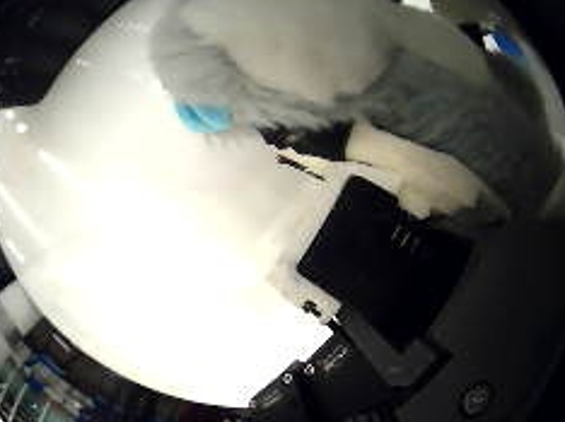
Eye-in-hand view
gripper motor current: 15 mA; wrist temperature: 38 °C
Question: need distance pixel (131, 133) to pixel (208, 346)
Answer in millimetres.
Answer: My estimate is 212 mm.

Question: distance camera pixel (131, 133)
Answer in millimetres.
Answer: Somewhere near 98 mm.

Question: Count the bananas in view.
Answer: none

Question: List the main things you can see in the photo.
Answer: A bright white surface, a grey furry-looking thing, a light blue item, and black gripper parts.

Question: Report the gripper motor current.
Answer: 15 mA

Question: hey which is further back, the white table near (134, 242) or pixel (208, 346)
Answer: Pixel (208, 346), by depth.

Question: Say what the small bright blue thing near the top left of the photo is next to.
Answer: a grey furry-looking thing

